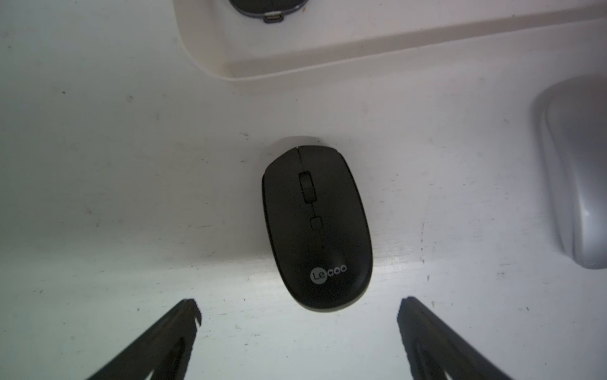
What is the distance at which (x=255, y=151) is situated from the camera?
14.2cm

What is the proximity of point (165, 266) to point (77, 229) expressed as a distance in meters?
0.065

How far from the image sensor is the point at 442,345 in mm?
68

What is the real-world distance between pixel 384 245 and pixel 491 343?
0.106m

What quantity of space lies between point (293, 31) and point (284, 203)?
3.96 inches

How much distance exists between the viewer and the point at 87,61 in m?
0.137

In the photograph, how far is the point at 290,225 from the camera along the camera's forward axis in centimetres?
12.6

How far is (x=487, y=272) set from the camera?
5.87 inches

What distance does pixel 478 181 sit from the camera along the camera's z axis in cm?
14.3

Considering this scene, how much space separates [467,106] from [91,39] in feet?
0.809

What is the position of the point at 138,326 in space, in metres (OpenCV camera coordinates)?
(-0.117, 0.094, 0.153)

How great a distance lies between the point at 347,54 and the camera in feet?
0.444

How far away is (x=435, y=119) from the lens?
140mm

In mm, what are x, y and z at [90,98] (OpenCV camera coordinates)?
(-138, -54, 139)
